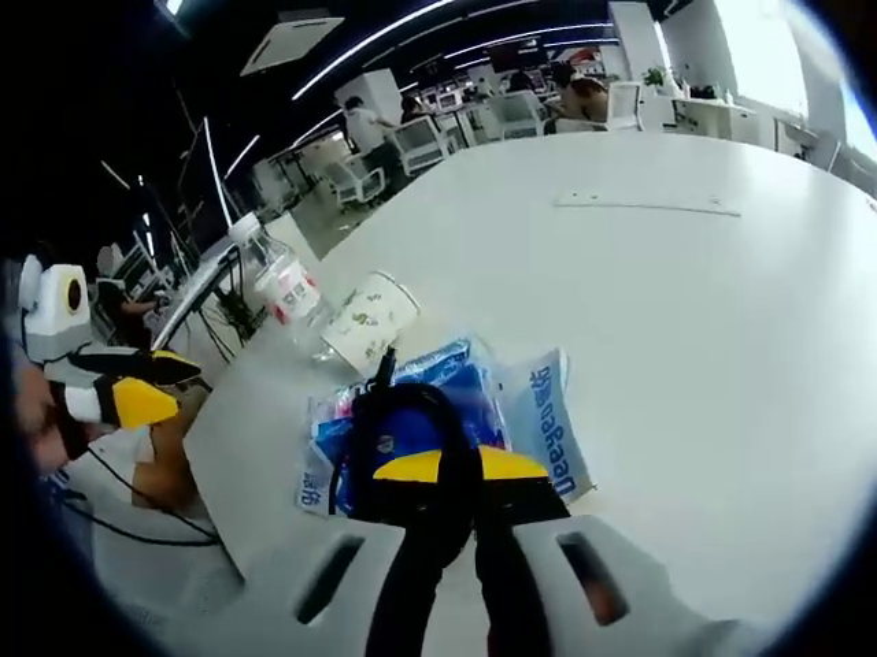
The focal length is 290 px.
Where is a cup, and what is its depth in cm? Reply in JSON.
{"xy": [367, 318], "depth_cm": 23.8}
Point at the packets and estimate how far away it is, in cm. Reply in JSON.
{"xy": [541, 424], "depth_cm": 15.3}
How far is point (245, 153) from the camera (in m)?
3.760
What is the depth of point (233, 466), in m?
0.225
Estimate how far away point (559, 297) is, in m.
0.245
